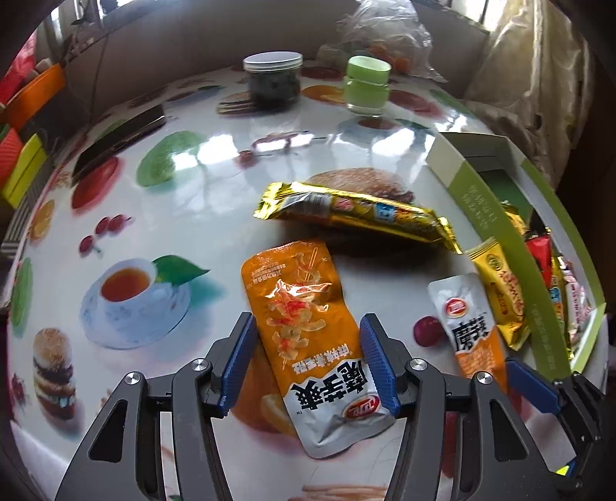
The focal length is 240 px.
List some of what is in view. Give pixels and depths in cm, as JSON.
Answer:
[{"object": "gold wrapper", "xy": [358, 216], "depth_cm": 13.6}]

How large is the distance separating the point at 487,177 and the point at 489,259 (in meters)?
0.126

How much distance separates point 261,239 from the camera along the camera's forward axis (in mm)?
150

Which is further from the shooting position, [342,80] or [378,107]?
[342,80]

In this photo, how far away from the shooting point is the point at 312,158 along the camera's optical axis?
189 millimetres

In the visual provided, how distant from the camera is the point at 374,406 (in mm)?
100

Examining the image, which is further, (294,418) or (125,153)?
(125,153)

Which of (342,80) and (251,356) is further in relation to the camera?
(342,80)

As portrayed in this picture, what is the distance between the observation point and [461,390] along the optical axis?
0.203 feet

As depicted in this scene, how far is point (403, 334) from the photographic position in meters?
0.124

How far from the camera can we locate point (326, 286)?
127 millimetres

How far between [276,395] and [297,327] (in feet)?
0.127

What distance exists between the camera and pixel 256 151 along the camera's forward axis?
0.636 ft

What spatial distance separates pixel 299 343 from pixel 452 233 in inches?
4.92

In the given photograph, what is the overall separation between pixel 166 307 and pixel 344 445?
0.429 feet

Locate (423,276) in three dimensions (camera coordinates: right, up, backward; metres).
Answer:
(0.076, -0.011, -0.141)

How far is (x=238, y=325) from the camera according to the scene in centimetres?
10.4

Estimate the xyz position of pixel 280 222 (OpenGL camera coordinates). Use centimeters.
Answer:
(-1.7, 2.4, -15.7)
